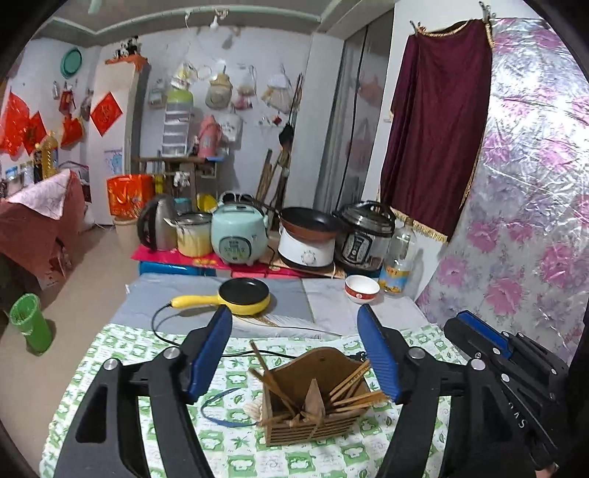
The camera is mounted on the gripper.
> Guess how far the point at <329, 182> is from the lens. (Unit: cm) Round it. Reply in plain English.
The point at <329, 182> appears at a camera distance of 225cm.
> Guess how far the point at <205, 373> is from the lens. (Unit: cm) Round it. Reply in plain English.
The point at <205, 373> appears at a camera distance of 8cm.
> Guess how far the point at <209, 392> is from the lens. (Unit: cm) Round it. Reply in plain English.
The point at <209, 392> appears at a camera distance of 35cm.
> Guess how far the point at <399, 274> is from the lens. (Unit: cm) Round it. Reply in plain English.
The point at <399, 274> appears at a camera distance of 73cm.
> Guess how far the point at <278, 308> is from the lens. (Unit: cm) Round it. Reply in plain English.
The point at <278, 308> appears at a camera distance of 66cm.
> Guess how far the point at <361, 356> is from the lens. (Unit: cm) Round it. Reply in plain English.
The point at <361, 356> appears at a camera distance of 47cm.
